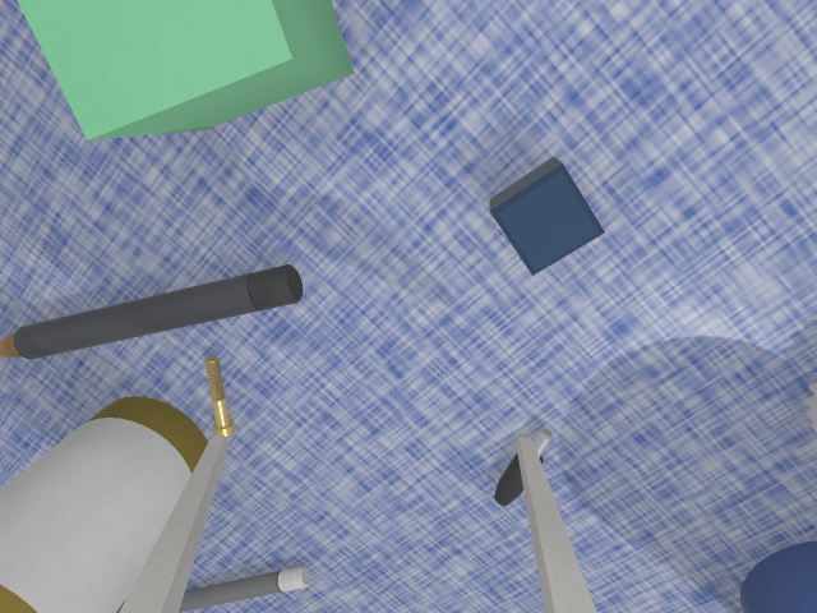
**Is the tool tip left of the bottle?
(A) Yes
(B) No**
B

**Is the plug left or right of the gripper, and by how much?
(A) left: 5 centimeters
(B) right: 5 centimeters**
B

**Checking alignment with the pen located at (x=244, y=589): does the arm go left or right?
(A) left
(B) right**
A

